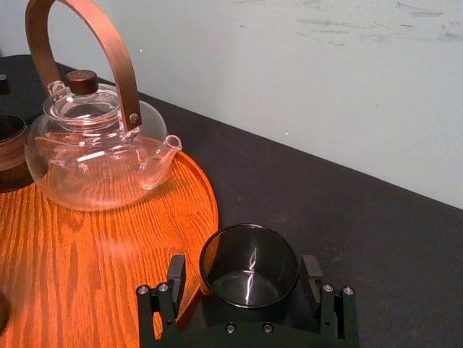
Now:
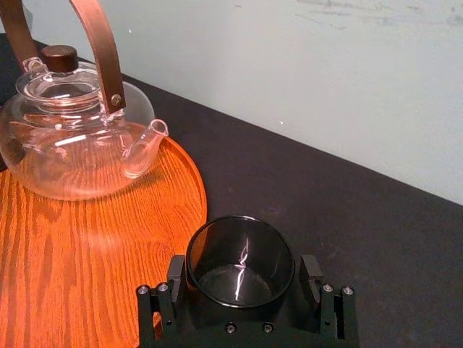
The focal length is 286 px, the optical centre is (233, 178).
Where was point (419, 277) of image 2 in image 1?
[420, 278]
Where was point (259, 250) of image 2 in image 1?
[266, 256]
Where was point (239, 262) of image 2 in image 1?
[248, 268]
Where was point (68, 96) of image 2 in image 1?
[89, 115]
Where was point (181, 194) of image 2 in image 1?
[194, 203]
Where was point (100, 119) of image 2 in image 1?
[119, 136]
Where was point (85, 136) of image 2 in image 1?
[103, 152]
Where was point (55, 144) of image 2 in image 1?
[77, 160]
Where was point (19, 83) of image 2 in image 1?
[45, 104]
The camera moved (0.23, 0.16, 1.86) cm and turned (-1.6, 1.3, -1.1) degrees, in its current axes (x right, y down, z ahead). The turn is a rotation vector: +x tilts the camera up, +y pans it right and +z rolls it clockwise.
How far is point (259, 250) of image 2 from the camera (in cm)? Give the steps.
Match in image 1: (266, 256)
Lens distortion: small
Corrected for the turn = (266, 256) rotated by (1.6, -1.3, 1.1) degrees = (258, 248)
Disparity in y = 248 - 250 = -2 px, too small to triangulate
Depth by eye ~ 20.3 cm
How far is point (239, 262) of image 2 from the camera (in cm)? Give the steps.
Match in image 1: (248, 268)
Lens distortion: small
Corrected for the turn = (248, 268) rotated by (1.6, -1.3, 1.1) degrees = (240, 259)
Disparity in y = 259 - 262 = -3 px, too small to triangulate
Depth by eye ~ 21.7 cm
